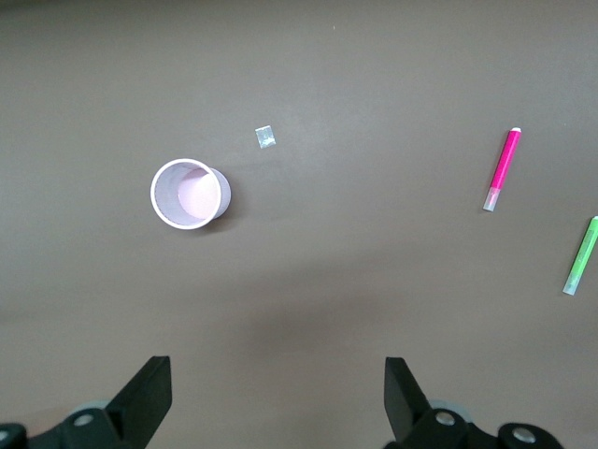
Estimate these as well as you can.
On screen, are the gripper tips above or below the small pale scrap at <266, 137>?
below

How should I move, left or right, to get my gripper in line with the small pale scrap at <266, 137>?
left

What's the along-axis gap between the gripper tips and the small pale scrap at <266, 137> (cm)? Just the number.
39.7

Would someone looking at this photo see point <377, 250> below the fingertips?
no

